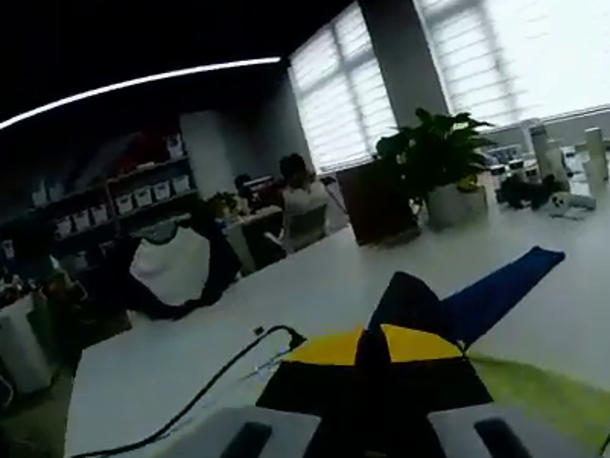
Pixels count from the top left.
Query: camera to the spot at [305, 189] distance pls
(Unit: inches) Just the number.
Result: 101.2
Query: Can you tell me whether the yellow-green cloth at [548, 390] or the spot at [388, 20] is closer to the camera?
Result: yellow-green cloth at [548, 390]
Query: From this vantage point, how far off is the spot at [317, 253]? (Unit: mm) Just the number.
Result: 1147
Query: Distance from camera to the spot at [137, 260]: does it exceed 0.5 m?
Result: Yes
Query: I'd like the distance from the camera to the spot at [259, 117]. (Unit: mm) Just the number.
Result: 5424
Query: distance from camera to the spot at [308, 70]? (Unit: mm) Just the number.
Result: 3933
